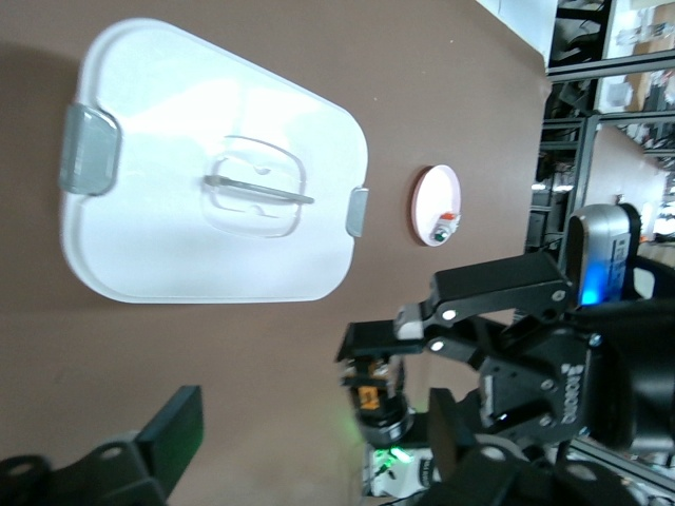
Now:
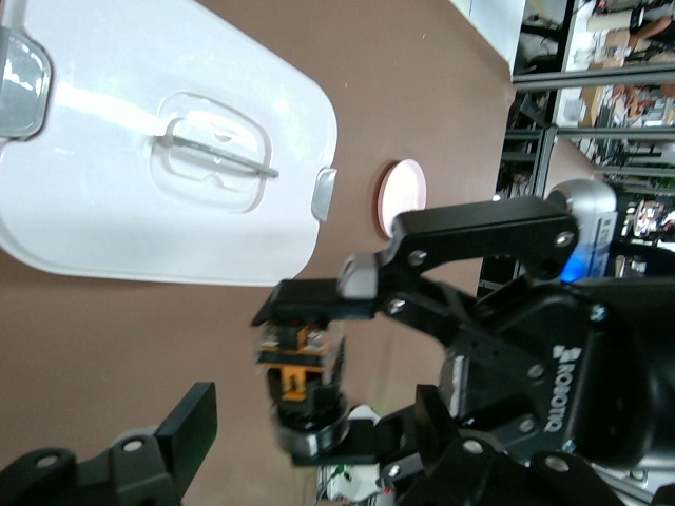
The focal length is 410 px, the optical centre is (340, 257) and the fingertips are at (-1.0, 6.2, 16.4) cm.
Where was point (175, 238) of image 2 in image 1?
[224, 266]
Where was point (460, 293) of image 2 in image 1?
[489, 323]
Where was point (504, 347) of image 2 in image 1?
[521, 369]
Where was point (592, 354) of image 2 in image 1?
[593, 369]
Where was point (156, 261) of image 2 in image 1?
[209, 287]
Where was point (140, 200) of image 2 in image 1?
[194, 235]
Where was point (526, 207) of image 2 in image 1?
[532, 268]
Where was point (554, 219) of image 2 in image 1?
[550, 282]
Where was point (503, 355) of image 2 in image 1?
[520, 375]
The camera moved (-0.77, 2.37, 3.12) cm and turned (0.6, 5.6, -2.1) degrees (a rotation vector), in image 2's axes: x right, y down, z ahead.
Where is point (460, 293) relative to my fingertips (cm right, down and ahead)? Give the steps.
Match in image 1: (489, 323)
Lens distortion: small
With the camera's turn undone = (489, 323) rotated by (-0.6, -5.6, 2.1) degrees = (443, 330)
Disparity in y = 330 - 293 = 37 px
Pixels from centre = 330 - 257 = 73 px
Depth = (focal length * move down - pixels from centre * move ahead) / disparity = (410 * 2.37 - 73 * 3.12) / 37 = (971.7 - 227.76) / 37 = 743.94 / 37 = 20.1 cm
Right of the camera = (x - centre x) * depth / focal length = (460 - 340) * 20.1 / 410 = 5.9 cm
Down from the camera = (y - centre y) * depth / focal length = (293 - 257) * 20.1 / 410 = 1.8 cm
From the fingertips = (right, down, depth) - fingertips = (5.9, 1.8, 20.1) - (-1.0, 6.2, 16.4) = (6.9, -4.4, 3.7) cm
Would closing now pinch that exact spot? no
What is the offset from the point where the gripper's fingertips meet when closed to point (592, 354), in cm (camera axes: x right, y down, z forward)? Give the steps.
Match in image 1: (593, 369)
Lens distortion: small
With the camera's turn undone = (593, 369) rotated by (-0.6, -5.6, 2.1) degrees = (537, 376)
Disparity in x = 537 - 592 = -55 px
Pixels from centre = 537 - 340 = 197 px
Depth = (focal length * move right - pixels from centre * move ahead) / disparity = (410 * (-0.77) - 197 * 3.12) / (-55) = (-315.7 - 614.64) / (-55) = -930.34 / (-55) = 16.9 cm
Right of the camera ≈ 10.5 cm
Down from the camera ≈ 4.1 cm
From the fingertips = (right, down, depth) - fingertips = (10.5, 4.1, 16.9) - (-1.0, 6.2, 16.4) = (11.5, -2.1, 0.5) cm
Would closing now pinch that exact spot? no
